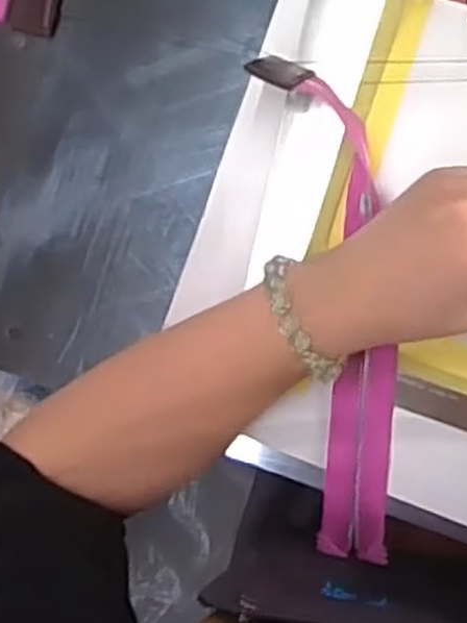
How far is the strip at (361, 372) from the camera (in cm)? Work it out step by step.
Edges: (304, 66), (377, 564)
Actual size ~ 26.5 cm
Apparent size = sqrt((377 - 304)**2 + (564 - 66)**2) = 503 px
Focal length ~ 830 px
Depth = focal length * actual size / apparent size = 830 * 26.5 / 503 = 43.7 cm
